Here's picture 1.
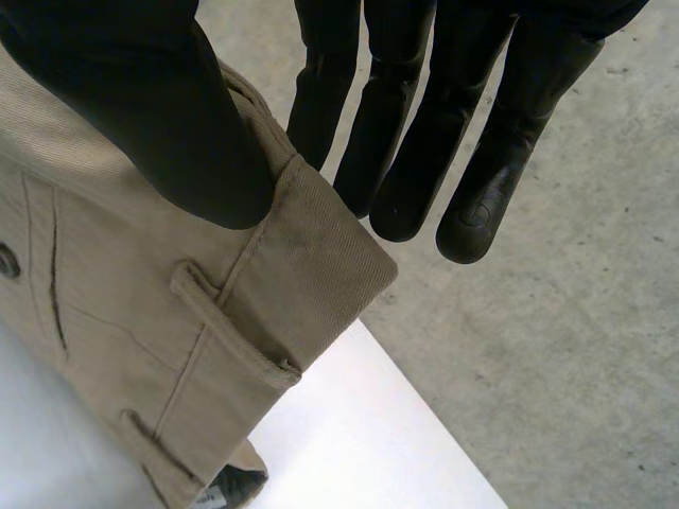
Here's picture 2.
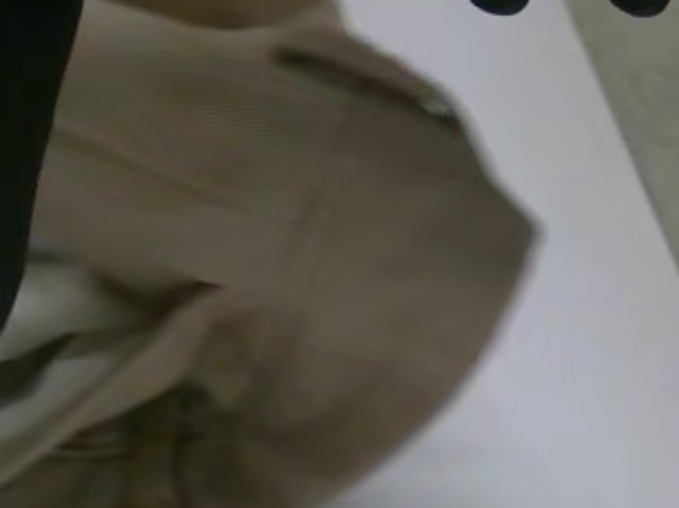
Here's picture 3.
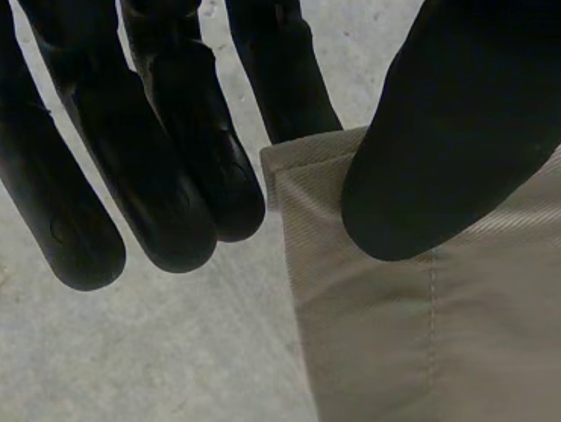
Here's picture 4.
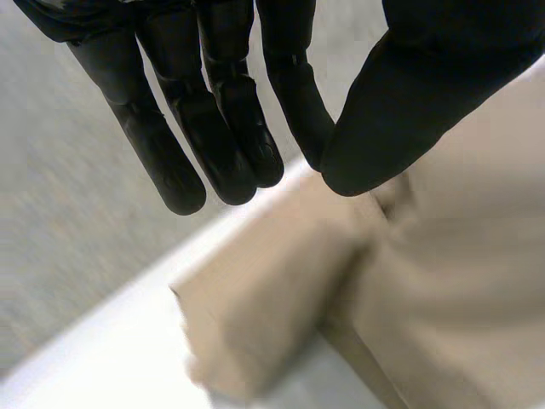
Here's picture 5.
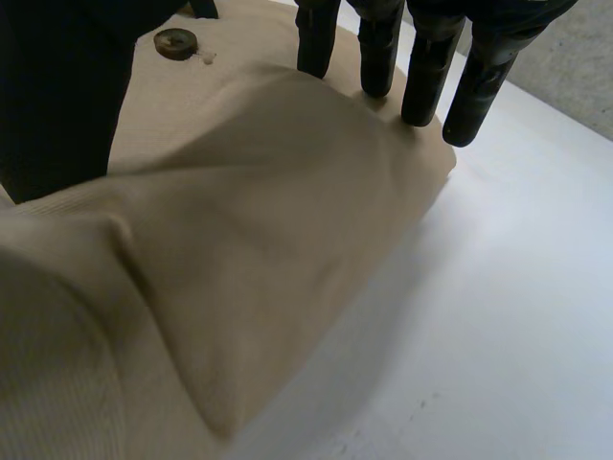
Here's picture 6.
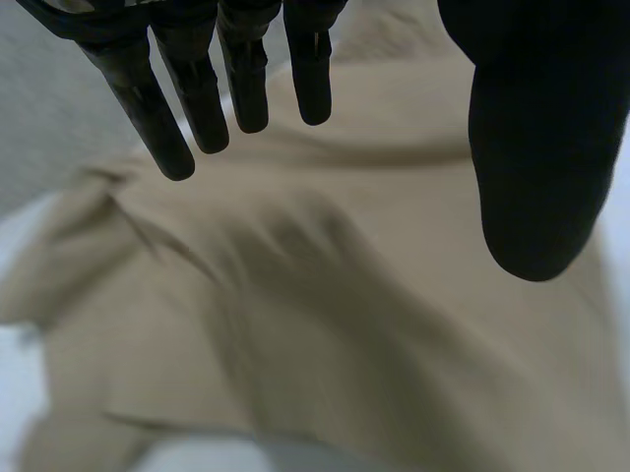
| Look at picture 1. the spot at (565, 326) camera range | 0.65 m. |
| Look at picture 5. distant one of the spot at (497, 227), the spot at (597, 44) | The spot at (597, 44). |
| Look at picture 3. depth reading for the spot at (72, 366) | 0.72 m. |
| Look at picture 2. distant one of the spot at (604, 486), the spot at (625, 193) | The spot at (625, 193). |
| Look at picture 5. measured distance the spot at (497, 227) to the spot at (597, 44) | 0.33 m. |
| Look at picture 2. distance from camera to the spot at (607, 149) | 0.71 m. |
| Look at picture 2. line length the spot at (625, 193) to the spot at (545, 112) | 0.09 m. |
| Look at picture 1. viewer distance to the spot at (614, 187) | 0.61 m. |
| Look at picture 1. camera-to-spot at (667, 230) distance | 0.59 m. |
